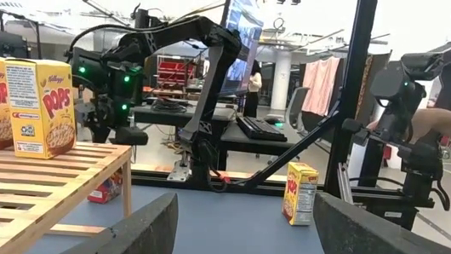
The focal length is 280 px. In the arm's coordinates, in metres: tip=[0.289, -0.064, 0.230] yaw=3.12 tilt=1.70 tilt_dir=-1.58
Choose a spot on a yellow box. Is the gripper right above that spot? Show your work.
Yellow box: at (38, 77)
Going straight down, the gripper lands: below the picture
Gap right in the picture ≈ -0.237 m
Gap up in the picture ≈ 0.237 m
Picture right, in the arm's axes = (cos(yaw), sin(yaw)) = (cos(3.12), sin(3.12)) = (-1.000, 0.022)
Picture up, in the arm's axes = (-sin(yaw), cos(yaw)) = (-0.022, -1.000)
Move = gap right * picture right + gap up * picture up = -0.237 * (-1.000, 0.022) + 0.237 * (-0.022, -1.000) = (0.232, -0.242) m
Goal = tip + move = (0.289, -0.064) + (0.232, -0.242) = (0.521, -0.306) m
Distance to move = sqrt(0.232^2 + (-0.242)^2) = 0.335 m
Lined up (within 0.02 m)? 0.335 >= 0.02, so no
